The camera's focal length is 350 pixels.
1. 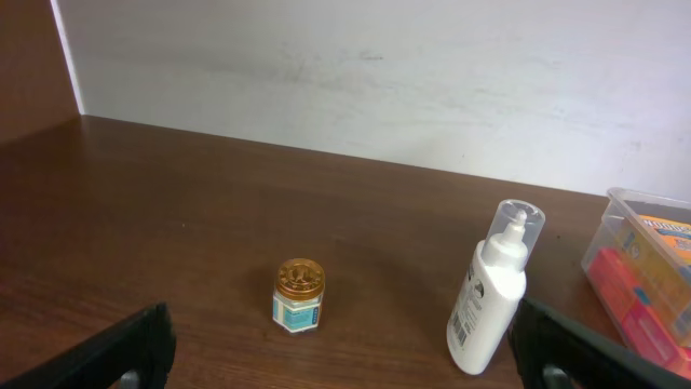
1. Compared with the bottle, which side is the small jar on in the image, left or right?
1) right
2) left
2
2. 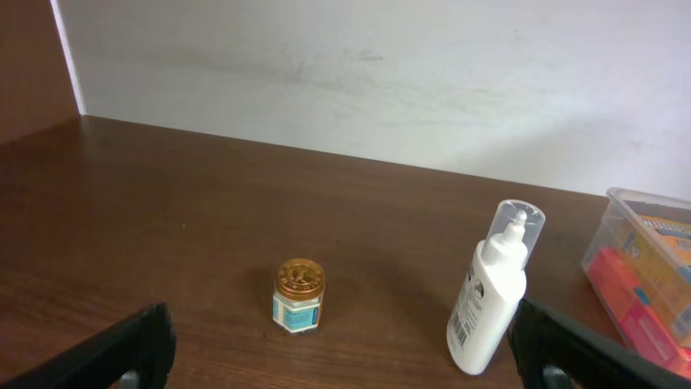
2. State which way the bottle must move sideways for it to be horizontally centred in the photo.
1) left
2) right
1
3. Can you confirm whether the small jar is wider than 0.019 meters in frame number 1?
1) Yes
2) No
1
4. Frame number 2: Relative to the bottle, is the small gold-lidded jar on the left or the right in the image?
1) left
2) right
1
